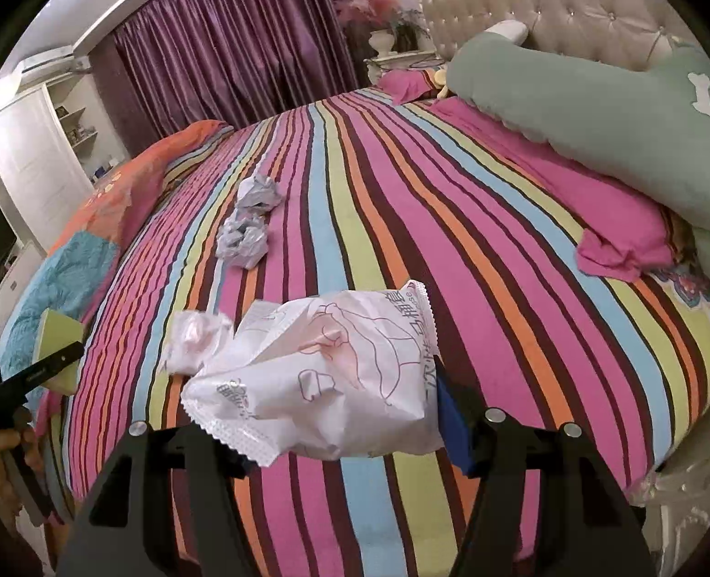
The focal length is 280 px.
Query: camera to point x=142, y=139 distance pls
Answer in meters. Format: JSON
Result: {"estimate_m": 2.043}
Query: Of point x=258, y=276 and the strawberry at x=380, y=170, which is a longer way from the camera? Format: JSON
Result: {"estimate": null}
